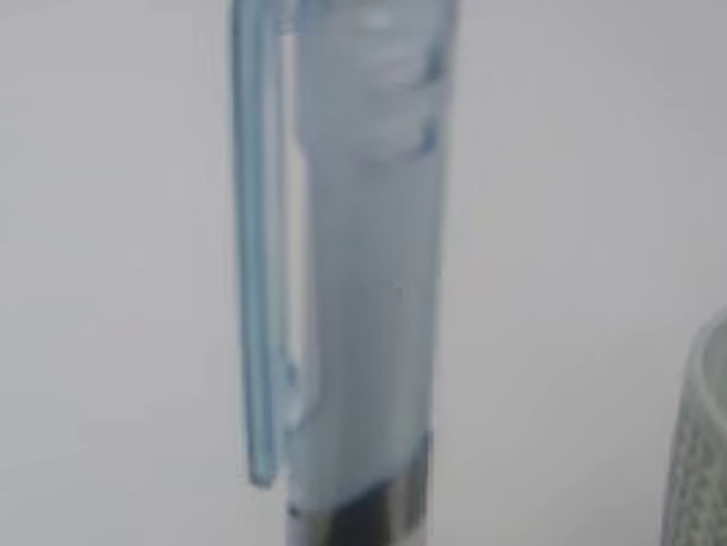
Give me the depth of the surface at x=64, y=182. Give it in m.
Approx. 0.457 m
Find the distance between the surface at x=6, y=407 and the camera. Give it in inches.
Approx. 14.0 in
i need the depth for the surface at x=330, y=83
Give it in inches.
Approx. 3.7 in
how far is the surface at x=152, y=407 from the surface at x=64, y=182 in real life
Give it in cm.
Approx. 12.5 cm
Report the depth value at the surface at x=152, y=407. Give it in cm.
Approx. 36.1 cm
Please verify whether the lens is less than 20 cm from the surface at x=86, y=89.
No
